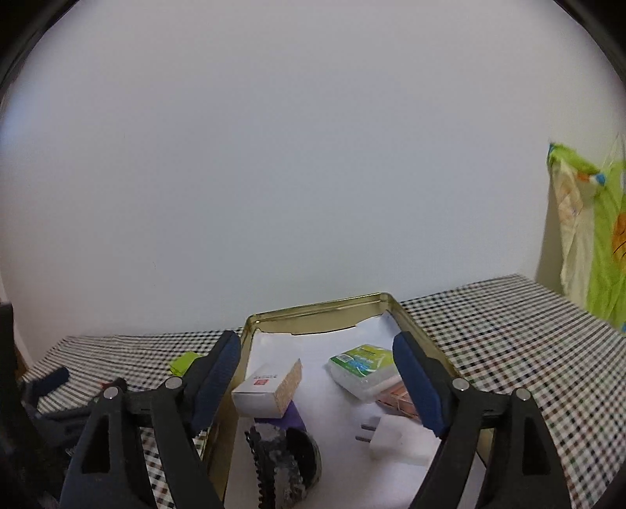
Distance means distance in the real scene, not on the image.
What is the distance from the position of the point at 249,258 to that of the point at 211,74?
0.974 ft

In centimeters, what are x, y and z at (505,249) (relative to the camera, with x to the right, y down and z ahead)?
(37.3, -2.7, 36.4)

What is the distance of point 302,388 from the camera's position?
0.213m

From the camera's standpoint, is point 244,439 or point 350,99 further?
point 350,99

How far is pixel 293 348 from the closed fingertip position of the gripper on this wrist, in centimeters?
16.5

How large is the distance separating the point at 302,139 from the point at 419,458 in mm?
364

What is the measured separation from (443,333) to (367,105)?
32.9cm

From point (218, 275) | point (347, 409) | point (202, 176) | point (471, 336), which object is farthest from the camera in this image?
point (218, 275)

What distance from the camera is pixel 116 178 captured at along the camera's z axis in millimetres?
294

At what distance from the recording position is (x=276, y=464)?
0.107 m

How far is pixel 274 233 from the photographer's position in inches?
13.46

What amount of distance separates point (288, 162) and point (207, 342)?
0.290m

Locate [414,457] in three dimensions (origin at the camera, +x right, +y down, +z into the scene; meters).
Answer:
(0.064, 0.125, 0.108)

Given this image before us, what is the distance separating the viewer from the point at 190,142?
29.0cm

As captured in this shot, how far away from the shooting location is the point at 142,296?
0.360 m

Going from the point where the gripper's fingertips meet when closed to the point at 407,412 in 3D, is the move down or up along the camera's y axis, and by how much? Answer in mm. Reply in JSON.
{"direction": "down", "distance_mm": 74}

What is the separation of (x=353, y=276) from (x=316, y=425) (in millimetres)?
236

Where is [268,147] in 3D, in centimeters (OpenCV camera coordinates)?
(-6.4, -15.9, 30.3)

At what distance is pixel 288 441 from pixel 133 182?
0.416m

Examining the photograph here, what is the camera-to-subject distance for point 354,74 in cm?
26.6

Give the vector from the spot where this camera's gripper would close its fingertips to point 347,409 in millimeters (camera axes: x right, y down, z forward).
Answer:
(27, 90, 51)

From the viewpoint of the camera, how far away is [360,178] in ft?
1.057

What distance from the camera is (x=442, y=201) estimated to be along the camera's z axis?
33.5 centimetres

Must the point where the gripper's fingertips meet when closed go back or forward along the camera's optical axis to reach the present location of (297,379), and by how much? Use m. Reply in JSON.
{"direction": "forward", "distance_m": 0.078}

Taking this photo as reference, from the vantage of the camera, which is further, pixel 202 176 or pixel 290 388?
pixel 202 176

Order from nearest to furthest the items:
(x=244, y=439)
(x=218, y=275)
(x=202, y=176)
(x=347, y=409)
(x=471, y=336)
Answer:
(x=244, y=439) < (x=347, y=409) < (x=471, y=336) < (x=202, y=176) < (x=218, y=275)
